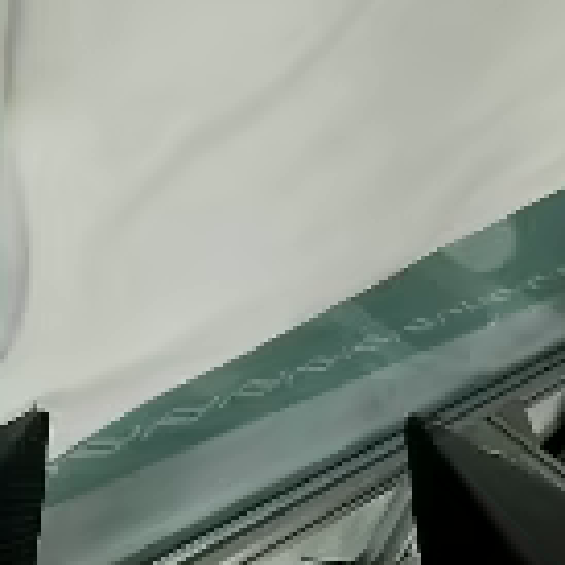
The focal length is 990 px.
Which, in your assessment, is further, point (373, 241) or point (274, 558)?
point (274, 558)

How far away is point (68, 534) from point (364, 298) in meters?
0.134

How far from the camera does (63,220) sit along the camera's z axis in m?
0.227

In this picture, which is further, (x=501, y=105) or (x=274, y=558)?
(x=274, y=558)

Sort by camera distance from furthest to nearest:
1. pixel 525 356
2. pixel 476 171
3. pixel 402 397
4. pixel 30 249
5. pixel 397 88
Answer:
1. pixel 525 356
2. pixel 402 397
3. pixel 476 171
4. pixel 397 88
5. pixel 30 249

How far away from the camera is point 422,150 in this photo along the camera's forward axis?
0.331m

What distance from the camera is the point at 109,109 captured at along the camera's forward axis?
0.716 ft

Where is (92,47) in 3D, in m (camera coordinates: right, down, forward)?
(-0.039, -0.049, 0.205)

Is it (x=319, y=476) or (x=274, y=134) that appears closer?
(x=274, y=134)

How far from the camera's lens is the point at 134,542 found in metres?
0.346

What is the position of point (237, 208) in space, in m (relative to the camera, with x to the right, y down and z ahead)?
(-0.013, -0.020, 0.273)

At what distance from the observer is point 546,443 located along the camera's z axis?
73.6 cm

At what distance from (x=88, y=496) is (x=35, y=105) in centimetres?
14.5

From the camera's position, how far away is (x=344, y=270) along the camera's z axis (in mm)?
339

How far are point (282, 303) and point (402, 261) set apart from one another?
2.62 inches

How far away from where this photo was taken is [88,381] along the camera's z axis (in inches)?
10.48

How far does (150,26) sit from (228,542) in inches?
9.66

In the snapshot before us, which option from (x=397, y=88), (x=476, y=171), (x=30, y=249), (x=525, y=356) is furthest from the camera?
(x=525, y=356)

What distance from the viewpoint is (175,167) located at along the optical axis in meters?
0.245

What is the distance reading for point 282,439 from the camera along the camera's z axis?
0.385 metres

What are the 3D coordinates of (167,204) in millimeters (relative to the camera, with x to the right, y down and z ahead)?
(-29, -20, 251)

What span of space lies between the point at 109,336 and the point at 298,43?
9.1cm

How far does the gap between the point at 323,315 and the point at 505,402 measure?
0.247 m
